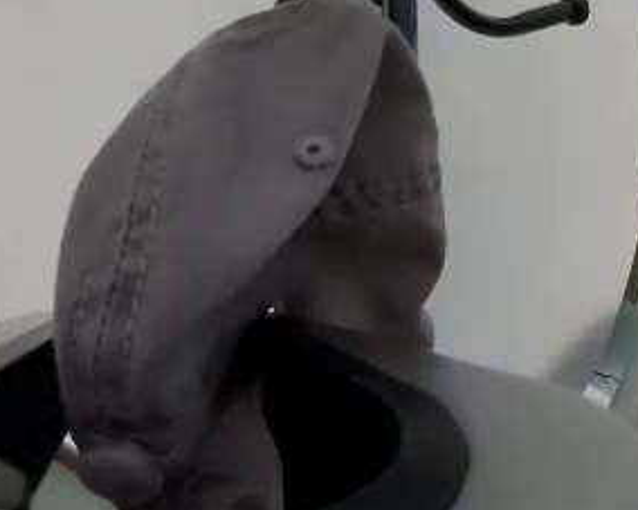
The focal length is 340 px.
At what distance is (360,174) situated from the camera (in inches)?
4.06

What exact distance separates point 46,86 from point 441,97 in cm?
67.1

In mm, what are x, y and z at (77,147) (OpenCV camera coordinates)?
(-417, -176, 472)

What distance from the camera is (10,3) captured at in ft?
1.21

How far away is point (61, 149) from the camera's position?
0.47 meters

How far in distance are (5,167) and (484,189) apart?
2.856 ft

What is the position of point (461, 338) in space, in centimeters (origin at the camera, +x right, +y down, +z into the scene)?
(20.6, 12.2, 53.1)

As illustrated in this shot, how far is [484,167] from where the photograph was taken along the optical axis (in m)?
0.45

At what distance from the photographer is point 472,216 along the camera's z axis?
471 millimetres

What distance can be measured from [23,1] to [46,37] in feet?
0.42

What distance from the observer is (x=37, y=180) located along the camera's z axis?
1.635ft

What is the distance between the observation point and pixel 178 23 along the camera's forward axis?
400mm

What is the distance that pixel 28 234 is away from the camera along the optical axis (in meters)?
0.54

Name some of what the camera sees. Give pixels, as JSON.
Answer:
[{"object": "soft grey fabric cap", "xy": [257, 237]}]
